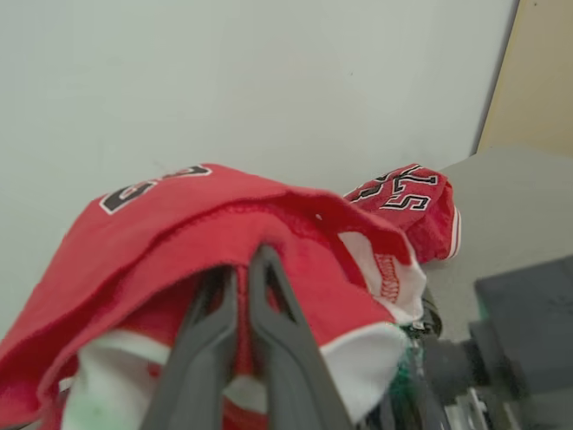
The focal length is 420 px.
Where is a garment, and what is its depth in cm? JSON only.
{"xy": [407, 195], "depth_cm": 57.8}
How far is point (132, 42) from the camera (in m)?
0.643
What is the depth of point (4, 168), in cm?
59.2
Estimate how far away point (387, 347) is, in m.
0.109
